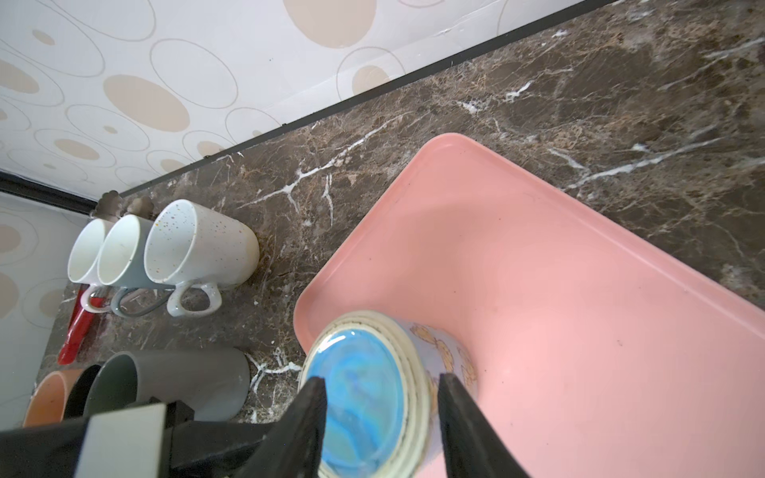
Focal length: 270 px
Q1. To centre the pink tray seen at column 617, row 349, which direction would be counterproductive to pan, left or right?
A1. left

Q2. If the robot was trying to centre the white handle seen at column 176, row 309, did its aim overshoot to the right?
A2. yes

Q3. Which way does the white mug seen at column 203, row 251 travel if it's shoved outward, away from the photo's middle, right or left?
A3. left

